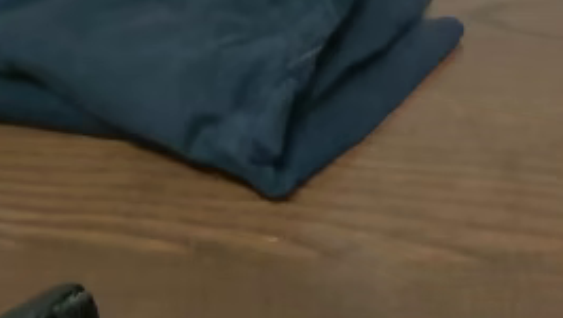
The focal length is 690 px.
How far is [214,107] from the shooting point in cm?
34.7

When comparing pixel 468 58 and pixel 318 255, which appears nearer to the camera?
pixel 318 255

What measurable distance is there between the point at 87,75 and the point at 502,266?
8.89 inches

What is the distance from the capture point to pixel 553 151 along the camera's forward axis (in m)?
0.37

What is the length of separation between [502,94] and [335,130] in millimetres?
113

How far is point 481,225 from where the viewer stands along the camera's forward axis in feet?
1.09

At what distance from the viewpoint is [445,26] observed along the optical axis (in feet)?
1.54

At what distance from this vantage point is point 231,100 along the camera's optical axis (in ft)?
1.14

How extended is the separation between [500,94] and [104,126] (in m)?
0.23

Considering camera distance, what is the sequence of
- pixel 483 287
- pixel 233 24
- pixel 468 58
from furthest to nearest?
pixel 468 58 > pixel 233 24 > pixel 483 287

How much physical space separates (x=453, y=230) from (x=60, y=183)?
20.3 centimetres

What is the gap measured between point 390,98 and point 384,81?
16 mm

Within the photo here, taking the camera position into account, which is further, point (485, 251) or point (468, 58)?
point (468, 58)

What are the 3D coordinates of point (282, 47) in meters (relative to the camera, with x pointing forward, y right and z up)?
(0.370, 0.001, 0.059)

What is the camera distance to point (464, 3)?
51.3cm

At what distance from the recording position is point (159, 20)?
15.90 inches

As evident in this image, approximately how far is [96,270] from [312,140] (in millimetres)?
120

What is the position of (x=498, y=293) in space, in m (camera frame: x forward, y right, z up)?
(0.299, 0.095, -0.060)

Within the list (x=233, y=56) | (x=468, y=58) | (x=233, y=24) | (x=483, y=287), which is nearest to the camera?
(x=483, y=287)

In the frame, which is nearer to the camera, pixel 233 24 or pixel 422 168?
pixel 422 168

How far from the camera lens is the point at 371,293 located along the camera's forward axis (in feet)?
1.01

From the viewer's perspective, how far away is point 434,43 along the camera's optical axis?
1.493ft

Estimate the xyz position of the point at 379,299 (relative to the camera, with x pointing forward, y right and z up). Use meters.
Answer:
(0.304, 0.043, -0.061)
